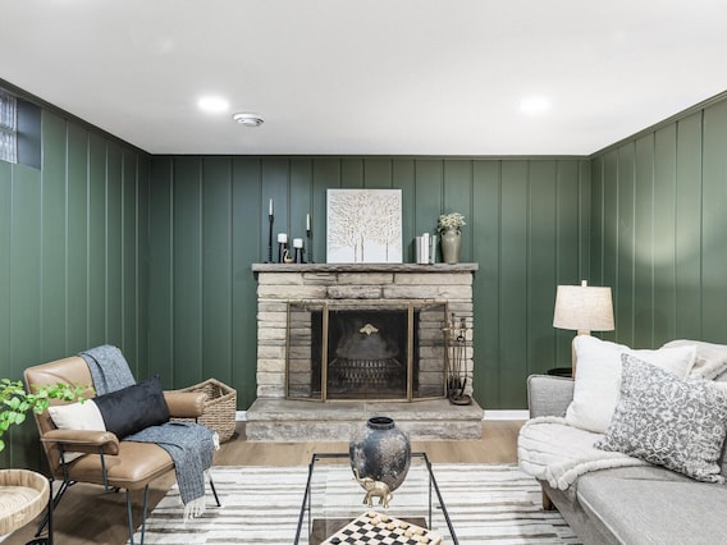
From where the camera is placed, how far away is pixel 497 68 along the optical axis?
2519 millimetres

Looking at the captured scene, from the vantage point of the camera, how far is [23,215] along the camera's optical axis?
2.95m

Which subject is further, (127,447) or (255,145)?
(255,145)

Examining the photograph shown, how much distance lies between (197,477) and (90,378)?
887 millimetres

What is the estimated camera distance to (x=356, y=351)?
4.38 metres

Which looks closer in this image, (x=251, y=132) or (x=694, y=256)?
(x=694, y=256)

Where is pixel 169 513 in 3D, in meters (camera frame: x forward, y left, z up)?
(2.80, 1.08, -1.34)

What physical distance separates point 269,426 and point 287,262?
4.55 feet

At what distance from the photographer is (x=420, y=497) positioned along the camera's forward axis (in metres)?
2.20

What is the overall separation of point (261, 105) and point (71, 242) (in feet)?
5.19

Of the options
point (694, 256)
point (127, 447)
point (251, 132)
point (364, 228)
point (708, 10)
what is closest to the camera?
point (708, 10)

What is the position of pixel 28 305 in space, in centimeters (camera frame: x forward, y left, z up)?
(298, 197, -19)

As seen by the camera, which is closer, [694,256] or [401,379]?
[694,256]

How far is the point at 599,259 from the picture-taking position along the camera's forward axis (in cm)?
436

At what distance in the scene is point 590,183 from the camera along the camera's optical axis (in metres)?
4.53

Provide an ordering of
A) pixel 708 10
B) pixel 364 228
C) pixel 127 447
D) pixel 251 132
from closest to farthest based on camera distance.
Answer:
pixel 708 10 → pixel 127 447 → pixel 251 132 → pixel 364 228

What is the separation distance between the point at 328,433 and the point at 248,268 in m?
1.61

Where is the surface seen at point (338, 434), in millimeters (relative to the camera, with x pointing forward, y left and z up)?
(3989, 197, -1284)

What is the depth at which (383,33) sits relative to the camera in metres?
2.15

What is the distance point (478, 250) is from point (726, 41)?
2.57 m

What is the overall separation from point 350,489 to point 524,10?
2.07m

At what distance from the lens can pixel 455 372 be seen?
4.44 metres

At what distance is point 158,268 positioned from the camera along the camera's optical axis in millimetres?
4535
